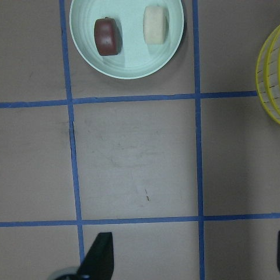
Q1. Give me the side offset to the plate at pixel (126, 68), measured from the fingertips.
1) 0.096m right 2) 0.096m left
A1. 2

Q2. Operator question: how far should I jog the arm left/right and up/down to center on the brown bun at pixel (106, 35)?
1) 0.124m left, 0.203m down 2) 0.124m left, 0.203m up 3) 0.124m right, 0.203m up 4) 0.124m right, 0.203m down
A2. 2

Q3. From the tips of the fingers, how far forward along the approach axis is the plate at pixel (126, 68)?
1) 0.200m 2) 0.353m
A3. 2

